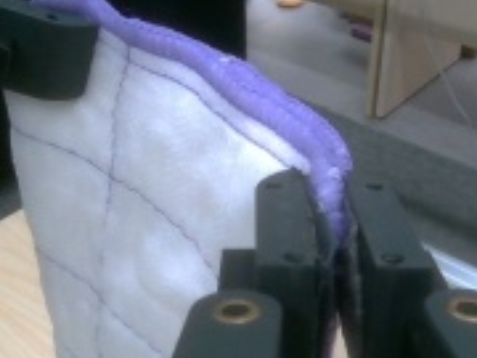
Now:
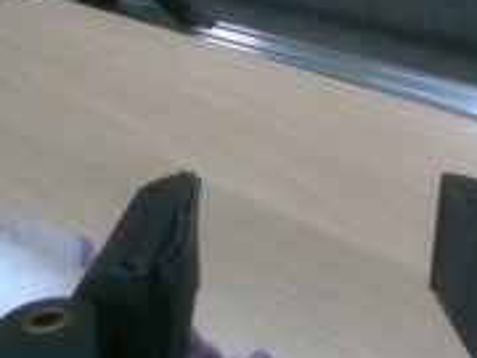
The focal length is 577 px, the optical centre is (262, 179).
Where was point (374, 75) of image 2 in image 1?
hidden
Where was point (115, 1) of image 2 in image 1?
hidden
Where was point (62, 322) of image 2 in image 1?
on the gripper
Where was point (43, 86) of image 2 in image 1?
hidden
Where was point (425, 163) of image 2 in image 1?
out of view
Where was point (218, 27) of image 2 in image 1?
hidden
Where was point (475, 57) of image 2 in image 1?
out of view
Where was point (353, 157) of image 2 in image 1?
hidden
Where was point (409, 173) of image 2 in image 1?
out of view
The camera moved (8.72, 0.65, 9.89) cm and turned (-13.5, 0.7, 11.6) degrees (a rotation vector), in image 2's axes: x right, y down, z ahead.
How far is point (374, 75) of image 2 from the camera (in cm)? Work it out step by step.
Same point in image 1: hidden, so can't triangulate
Estimated depth ≈ 128.7 cm
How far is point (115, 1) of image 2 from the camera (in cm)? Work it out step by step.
Same point in image 1: hidden, so can't triangulate
Estimated depth ≈ 159.5 cm
